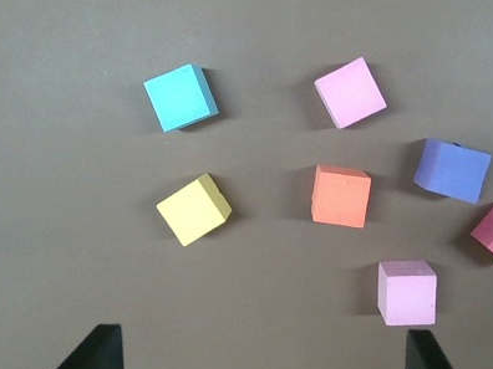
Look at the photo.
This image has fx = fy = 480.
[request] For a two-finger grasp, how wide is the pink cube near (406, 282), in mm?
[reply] 68 mm.
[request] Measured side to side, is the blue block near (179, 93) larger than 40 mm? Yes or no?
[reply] Yes.
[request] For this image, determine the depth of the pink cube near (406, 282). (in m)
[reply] 0.578 m.
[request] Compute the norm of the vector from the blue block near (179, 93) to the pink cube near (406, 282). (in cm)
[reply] 34.6 cm.
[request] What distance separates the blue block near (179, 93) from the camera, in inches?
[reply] 21.5 in.
